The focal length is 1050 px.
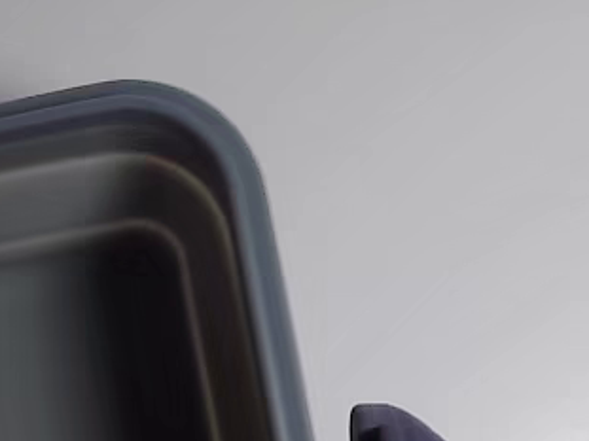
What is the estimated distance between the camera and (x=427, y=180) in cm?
28.2

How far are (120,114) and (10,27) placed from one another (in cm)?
10.3

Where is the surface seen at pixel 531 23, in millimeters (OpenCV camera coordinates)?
(71, -59, 300)

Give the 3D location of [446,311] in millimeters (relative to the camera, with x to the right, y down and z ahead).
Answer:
(39, 24, 269)

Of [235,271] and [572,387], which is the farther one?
[572,387]

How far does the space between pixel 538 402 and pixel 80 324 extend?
0.120 metres

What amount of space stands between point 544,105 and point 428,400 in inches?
3.64

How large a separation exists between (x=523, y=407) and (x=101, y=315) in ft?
0.365

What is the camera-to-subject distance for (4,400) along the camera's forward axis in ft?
0.844

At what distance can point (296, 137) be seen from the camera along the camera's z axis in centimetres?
28.5

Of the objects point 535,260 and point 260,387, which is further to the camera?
point 535,260

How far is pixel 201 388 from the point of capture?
0.254 metres

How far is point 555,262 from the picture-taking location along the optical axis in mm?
274

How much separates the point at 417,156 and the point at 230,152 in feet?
0.313

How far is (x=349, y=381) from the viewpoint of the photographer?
0.858ft

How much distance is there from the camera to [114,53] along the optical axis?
289 mm

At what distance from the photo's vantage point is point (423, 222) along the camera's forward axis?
27.7cm

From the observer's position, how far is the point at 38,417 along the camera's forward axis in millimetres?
256

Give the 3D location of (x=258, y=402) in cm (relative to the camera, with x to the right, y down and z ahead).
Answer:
(-0.7, 3.4, 19.2)

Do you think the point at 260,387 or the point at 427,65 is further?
the point at 427,65

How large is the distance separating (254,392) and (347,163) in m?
0.104
